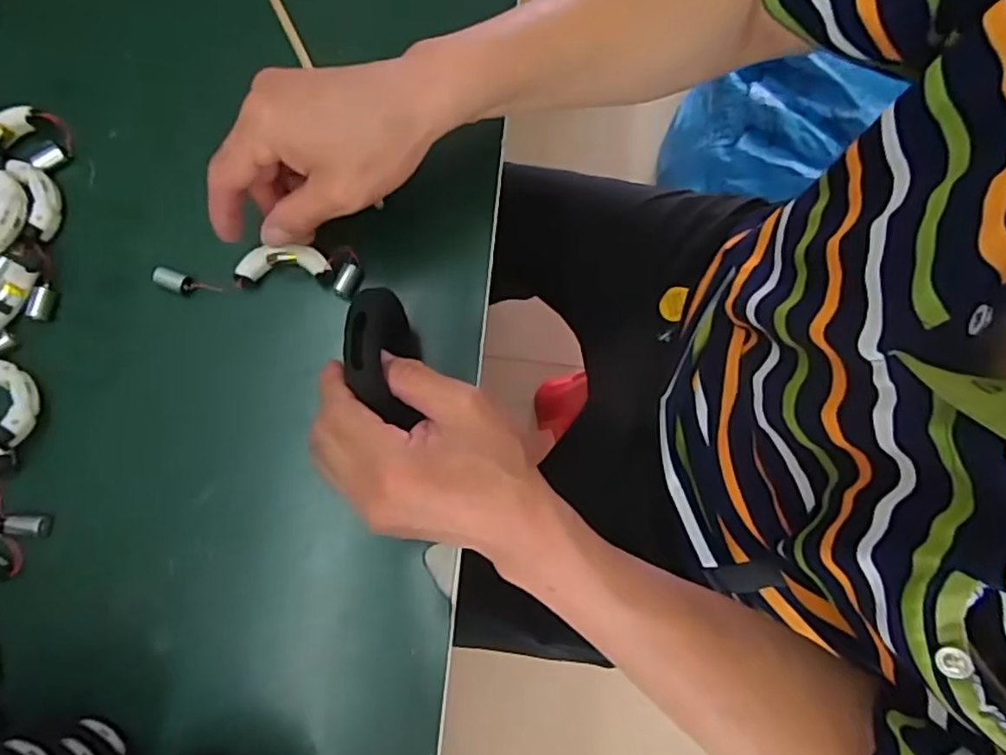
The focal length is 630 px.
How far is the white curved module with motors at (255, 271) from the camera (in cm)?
39.5
